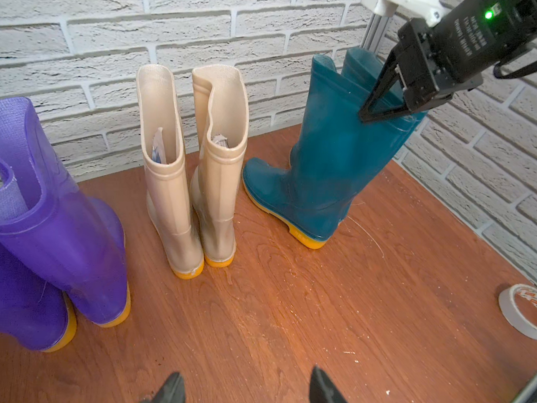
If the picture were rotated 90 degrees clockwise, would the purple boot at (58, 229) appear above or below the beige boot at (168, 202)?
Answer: Above
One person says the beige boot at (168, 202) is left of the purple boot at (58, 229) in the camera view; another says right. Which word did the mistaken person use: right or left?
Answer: Left
